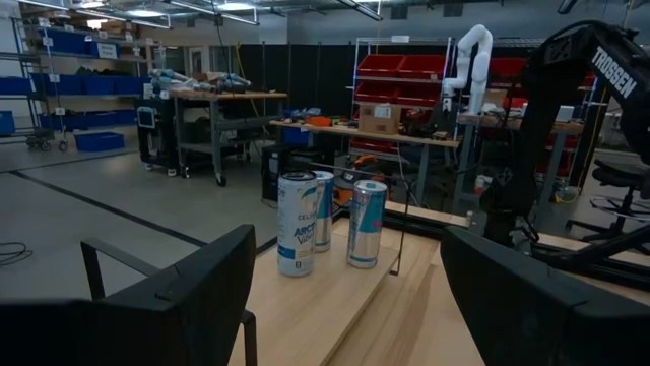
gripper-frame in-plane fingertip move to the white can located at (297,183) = Left: 2.1 inches, down: 3.8 inches
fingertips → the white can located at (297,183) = 13.7 inches
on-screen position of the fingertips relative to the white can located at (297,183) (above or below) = Below
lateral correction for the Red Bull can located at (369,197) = Right: 2.0 inches
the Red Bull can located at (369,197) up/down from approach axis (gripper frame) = Down: 5.2 inches
